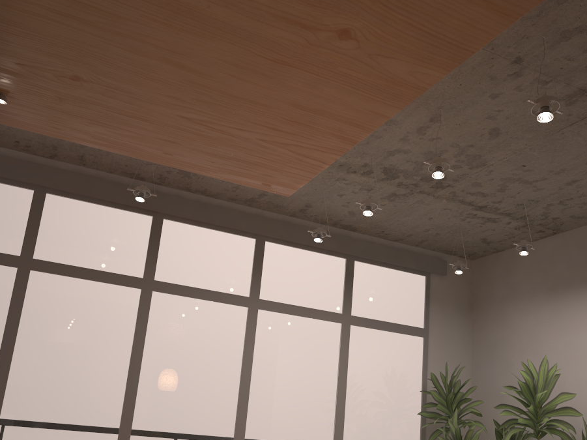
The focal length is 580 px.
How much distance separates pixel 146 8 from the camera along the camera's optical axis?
193cm

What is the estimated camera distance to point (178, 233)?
17.6ft

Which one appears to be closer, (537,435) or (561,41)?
(561,41)

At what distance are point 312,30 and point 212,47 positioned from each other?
1.21 feet

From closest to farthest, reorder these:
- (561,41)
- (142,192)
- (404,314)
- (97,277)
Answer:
(561,41) → (142,192) → (97,277) → (404,314)

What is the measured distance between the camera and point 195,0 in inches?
73.8

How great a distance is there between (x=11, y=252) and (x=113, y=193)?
988 millimetres

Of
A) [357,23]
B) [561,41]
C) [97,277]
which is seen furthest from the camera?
[97,277]

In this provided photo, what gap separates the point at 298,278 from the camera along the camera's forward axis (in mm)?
5747

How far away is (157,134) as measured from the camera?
9.01ft

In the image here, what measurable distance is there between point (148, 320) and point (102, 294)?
0.45 m

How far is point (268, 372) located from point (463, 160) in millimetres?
2591

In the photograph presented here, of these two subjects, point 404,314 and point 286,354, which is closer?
point 286,354

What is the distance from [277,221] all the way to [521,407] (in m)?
3.03

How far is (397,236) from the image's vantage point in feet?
20.4

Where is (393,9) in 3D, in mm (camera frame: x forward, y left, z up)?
(1835, -305, 639)

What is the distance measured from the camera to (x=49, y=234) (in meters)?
4.88

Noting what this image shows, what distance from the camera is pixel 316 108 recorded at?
2409mm

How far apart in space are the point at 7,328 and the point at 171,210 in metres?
1.71

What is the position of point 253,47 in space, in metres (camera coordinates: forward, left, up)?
(2.07, 0.14, 0.60)

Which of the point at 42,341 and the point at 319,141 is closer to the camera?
the point at 319,141

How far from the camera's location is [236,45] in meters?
2.06

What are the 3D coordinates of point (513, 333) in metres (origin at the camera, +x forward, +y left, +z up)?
(5.90, -2.28, -1.17)
